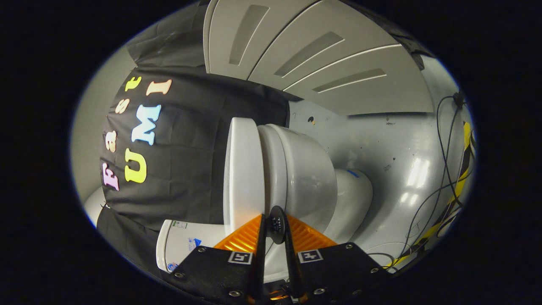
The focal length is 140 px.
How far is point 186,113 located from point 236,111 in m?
0.369

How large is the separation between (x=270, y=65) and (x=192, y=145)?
838mm

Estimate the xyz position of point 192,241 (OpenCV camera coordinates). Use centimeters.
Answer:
(-25.9, 30.1, 30.0)

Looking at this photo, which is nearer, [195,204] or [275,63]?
[275,63]

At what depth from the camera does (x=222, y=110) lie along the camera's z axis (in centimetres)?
85.0

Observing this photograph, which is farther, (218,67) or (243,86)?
(243,86)

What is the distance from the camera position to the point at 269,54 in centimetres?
14.8

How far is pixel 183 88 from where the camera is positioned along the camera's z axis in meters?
0.742

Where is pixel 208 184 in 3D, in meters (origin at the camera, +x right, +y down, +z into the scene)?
(-0.452, 0.207, 0.854)

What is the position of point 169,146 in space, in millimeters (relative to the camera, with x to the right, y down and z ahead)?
(-740, -93, 765)

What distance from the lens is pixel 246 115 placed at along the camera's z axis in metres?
0.901

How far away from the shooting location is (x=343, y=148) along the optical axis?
438 millimetres

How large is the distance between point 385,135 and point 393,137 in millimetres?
27

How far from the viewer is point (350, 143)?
0.413 meters

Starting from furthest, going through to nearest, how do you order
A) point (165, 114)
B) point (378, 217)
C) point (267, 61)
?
point (165, 114), point (378, 217), point (267, 61)

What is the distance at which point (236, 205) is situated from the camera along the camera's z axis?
0.118m

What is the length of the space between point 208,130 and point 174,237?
757 millimetres

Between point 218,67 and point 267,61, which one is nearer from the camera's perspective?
point 267,61

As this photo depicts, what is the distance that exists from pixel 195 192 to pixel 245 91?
898 mm

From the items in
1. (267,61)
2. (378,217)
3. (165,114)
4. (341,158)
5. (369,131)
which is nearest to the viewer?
(267,61)

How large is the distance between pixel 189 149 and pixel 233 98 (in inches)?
20.09

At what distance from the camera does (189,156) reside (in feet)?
2.663

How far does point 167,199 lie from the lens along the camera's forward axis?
0.773 meters
